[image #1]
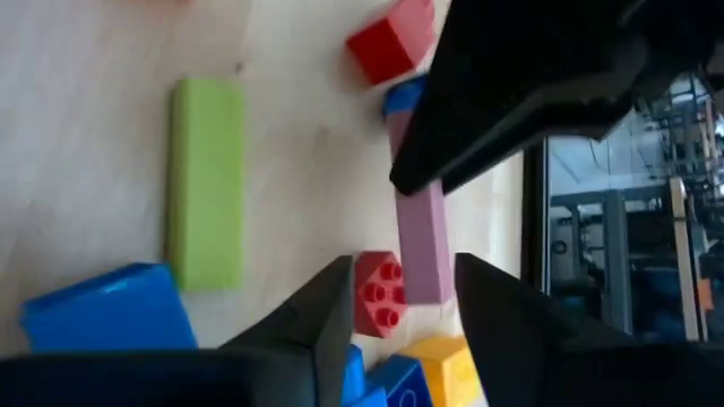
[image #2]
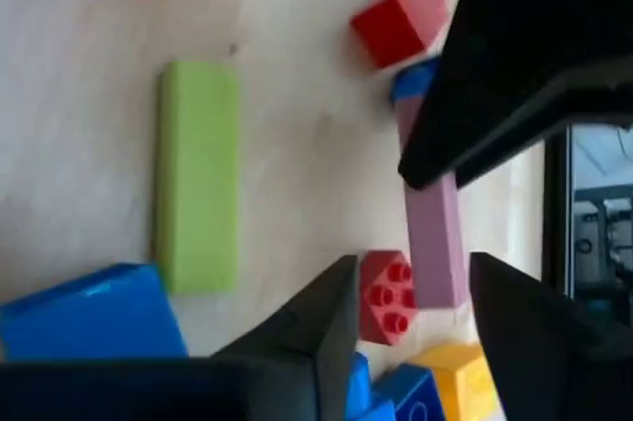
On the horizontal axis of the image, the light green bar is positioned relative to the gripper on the left.
